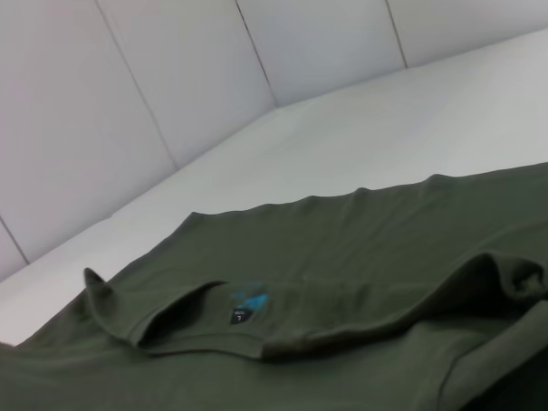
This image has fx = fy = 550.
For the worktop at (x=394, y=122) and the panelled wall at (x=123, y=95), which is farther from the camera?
the panelled wall

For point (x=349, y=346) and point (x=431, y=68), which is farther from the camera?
point (x=431, y=68)

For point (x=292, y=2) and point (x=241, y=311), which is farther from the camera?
point (x=292, y=2)

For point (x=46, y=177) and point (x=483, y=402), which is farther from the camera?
point (x=46, y=177)

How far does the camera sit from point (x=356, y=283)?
0.410 m

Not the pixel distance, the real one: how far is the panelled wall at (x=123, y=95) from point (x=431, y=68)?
0.627 m

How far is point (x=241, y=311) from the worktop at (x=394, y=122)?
0.489 m

